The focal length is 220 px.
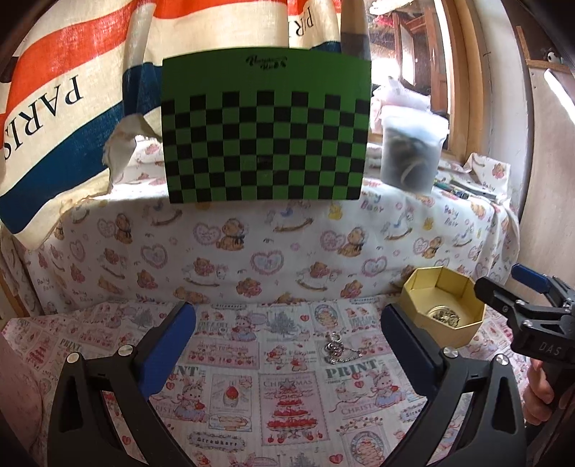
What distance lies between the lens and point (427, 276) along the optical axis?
0.275 meters

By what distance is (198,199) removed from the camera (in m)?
0.179

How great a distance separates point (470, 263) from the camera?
0.284m

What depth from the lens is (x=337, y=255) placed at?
0.805 feet

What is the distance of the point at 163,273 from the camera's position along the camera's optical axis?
232 mm

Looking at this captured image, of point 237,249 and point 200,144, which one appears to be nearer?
point 200,144

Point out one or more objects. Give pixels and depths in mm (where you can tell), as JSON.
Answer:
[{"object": "patterned tablecloth", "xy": [288, 395], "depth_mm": 160}, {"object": "green checkered box", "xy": [266, 129], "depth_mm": 155}, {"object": "striped cloth", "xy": [54, 101]}, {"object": "teddy-bear sheet", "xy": [252, 244], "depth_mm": 230}]

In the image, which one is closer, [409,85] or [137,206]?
[137,206]

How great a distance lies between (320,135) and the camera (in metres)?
0.162

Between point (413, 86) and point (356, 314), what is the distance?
40.77 inches

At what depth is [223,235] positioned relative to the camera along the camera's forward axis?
21.9 centimetres

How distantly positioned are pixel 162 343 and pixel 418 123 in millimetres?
296

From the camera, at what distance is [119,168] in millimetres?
179

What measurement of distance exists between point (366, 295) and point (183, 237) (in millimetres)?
244

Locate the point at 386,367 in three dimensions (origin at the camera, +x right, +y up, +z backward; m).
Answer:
(0.102, -0.129, -0.180)

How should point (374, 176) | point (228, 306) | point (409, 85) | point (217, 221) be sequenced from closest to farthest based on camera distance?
point (217, 221), point (228, 306), point (374, 176), point (409, 85)

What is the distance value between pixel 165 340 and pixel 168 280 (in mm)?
188

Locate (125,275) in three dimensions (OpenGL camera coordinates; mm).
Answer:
(-207, -46, -228)
